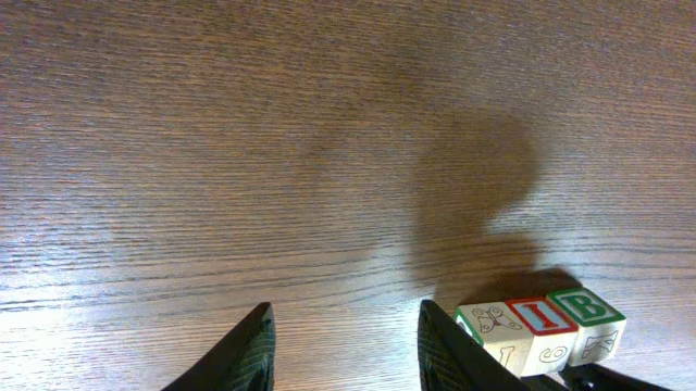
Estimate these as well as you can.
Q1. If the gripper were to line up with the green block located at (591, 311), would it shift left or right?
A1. right

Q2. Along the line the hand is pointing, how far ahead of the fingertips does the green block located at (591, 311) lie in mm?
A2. 84 millimetres

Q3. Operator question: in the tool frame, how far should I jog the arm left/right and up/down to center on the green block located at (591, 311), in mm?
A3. right: 142 millimetres, down: 78 millimetres

